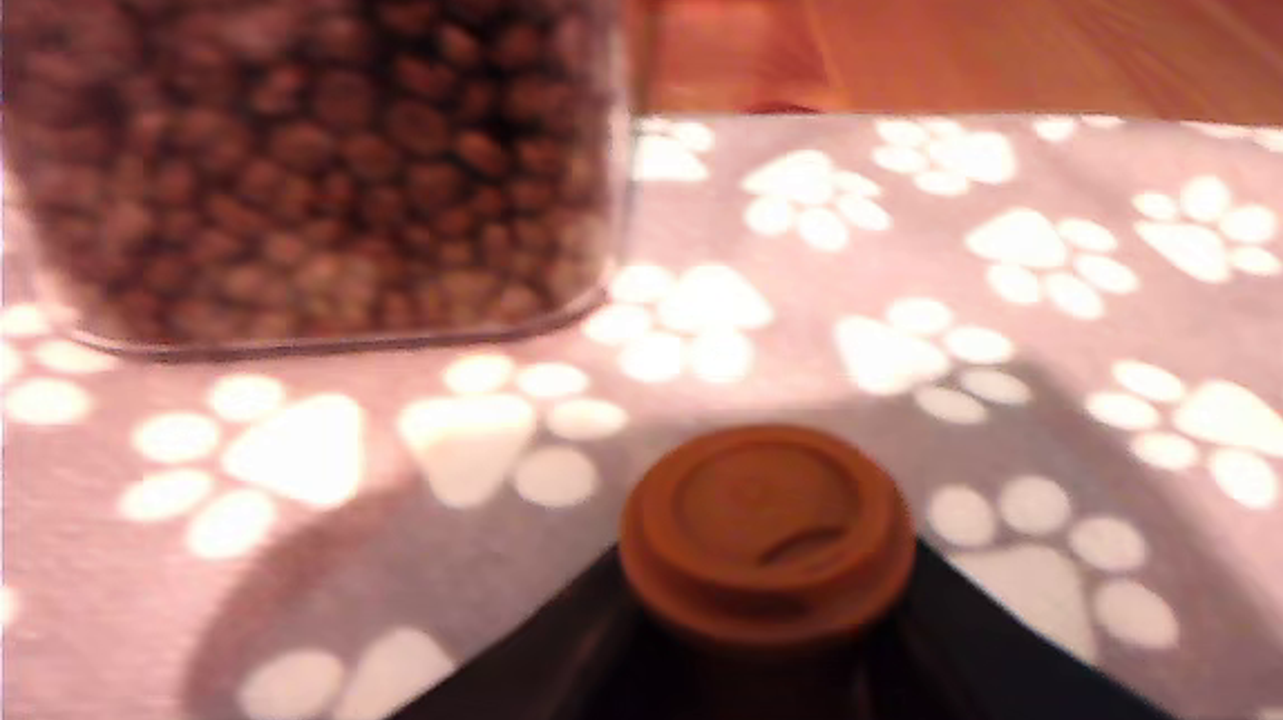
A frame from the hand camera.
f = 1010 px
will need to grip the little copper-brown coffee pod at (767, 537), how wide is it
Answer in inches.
roughly 1.1 inches
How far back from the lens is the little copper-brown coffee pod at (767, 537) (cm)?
roughly 10.2 centimetres
